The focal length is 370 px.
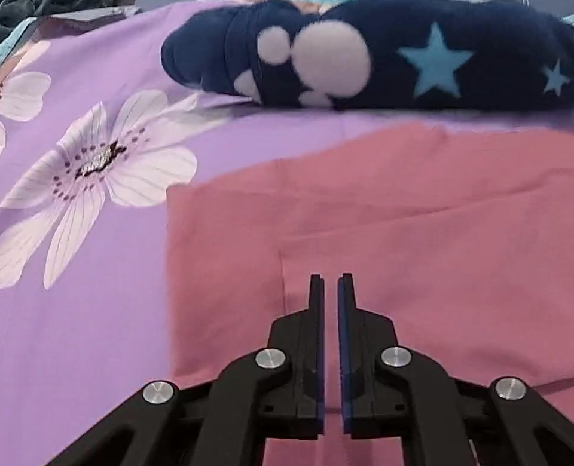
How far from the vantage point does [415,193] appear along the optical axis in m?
0.192

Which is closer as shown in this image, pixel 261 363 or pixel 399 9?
pixel 261 363

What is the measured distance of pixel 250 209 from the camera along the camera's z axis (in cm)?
19.5

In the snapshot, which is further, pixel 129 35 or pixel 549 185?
pixel 129 35

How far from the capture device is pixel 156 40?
0.421 metres

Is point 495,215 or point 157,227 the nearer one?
point 495,215

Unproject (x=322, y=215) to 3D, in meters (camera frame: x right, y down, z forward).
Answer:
(0.018, -0.009, 0.190)

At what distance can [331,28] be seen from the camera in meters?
0.237

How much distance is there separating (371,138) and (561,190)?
127 mm

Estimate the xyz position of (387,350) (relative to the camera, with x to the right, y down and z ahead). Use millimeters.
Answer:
(23, 28, 83)

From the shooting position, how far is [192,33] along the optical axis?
0.274 m

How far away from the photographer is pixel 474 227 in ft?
0.564

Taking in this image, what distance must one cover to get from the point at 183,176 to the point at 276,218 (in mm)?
83

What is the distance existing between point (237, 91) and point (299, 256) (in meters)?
0.192

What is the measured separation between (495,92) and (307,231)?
7.02 inches

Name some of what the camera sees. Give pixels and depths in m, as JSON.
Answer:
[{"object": "purple floral bedspread", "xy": [39, 313], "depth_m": 0.187}, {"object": "rolled navy fleece blanket", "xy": [380, 59], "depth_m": 0.237}]

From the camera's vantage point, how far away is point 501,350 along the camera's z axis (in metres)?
0.131

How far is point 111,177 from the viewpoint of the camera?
262 millimetres
